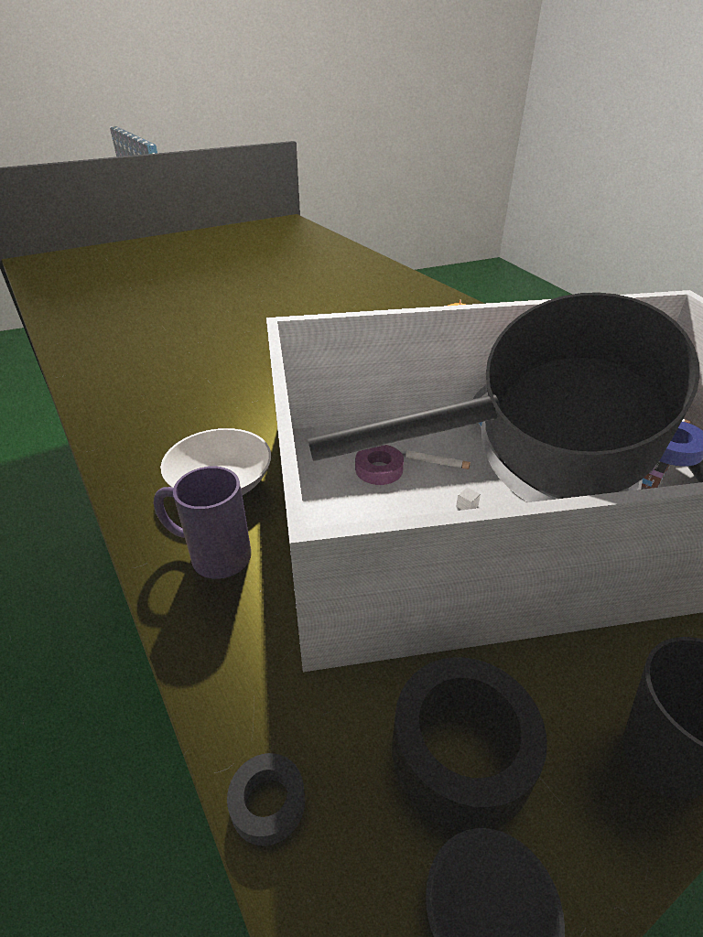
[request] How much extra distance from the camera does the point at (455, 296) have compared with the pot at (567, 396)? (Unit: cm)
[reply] 64.3
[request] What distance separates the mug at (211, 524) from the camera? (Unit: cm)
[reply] 53.0
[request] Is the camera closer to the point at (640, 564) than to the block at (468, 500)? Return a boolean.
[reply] true
